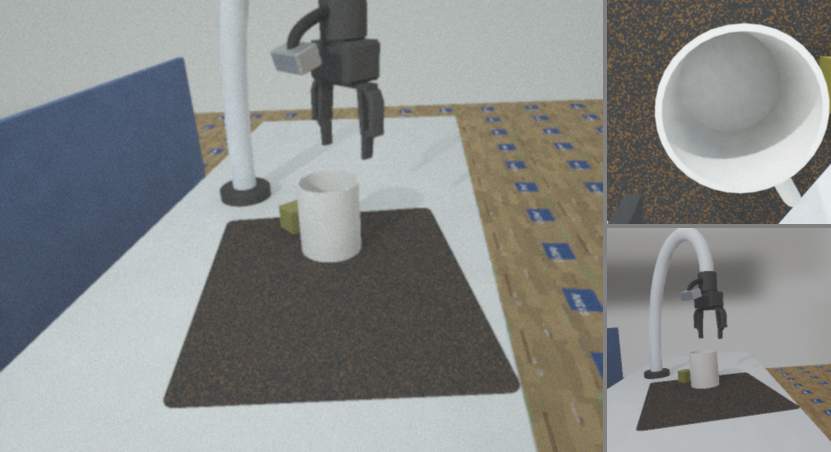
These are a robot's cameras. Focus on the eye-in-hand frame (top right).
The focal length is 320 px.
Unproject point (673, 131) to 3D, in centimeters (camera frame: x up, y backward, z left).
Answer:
(-1.1, -17.3, 2.4)

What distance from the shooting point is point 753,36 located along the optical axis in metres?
0.234

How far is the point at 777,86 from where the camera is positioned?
243mm

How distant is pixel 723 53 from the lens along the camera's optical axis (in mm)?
236

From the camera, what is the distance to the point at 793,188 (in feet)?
0.580

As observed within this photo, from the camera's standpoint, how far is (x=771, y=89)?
0.244 meters

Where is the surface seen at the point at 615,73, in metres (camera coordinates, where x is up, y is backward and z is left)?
(0.029, -0.241, 0.078)

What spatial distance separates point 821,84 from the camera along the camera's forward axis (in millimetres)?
149

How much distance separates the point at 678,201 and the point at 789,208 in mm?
95

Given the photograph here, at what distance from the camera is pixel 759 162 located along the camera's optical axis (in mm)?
185

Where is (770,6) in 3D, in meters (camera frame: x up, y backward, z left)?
(0.075, -0.233, -0.037)

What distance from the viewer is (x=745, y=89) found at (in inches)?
9.57

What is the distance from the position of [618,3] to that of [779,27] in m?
0.116

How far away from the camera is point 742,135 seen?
23.6 cm
